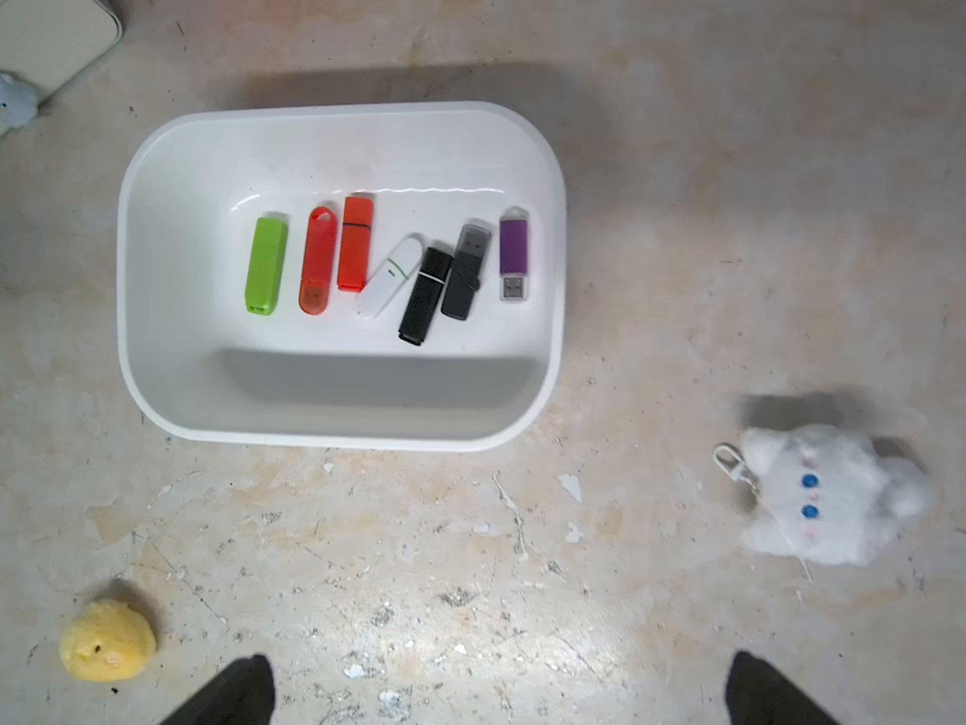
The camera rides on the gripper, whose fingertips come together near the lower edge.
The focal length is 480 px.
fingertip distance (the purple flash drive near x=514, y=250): 24 centimetres.
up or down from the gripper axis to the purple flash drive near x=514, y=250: Up.
